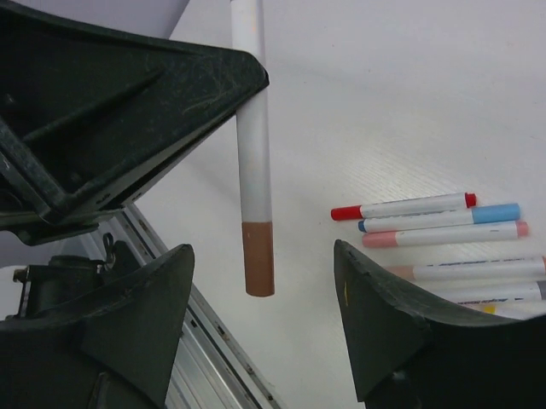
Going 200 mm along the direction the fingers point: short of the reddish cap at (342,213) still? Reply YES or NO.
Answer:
NO
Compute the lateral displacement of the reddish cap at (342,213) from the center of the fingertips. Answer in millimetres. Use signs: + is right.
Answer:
+71
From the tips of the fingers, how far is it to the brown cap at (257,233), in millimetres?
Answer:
19
